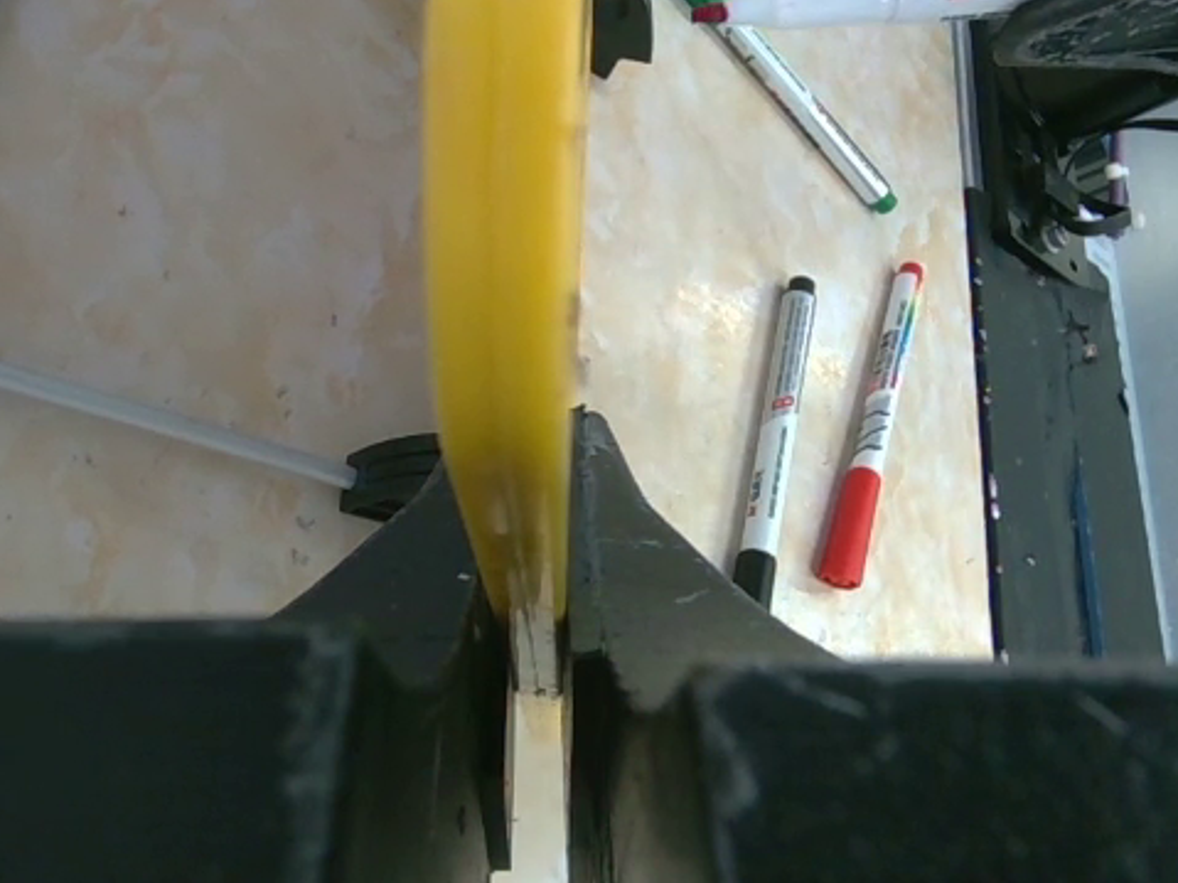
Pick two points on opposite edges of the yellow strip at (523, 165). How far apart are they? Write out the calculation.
Physical span ≈ 1.0 cm
Opposite edges: (427, 162), (581, 168)
Apparent span = √((581 − 427)² + (168 − 162)²) = 154 px
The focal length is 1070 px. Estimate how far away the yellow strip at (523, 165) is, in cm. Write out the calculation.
Depth = focal length × physical span ÷ apparent span = 1070 × 1.0 ÷ 154 = 6.9 cm
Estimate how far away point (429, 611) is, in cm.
8.3
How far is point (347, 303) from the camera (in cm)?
24.5
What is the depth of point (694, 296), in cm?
32.7
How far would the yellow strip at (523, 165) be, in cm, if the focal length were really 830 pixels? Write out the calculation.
Depth = focal length × physical span ÷ apparent span = 830 × 1.0 ÷ 154 = 5.4 cm
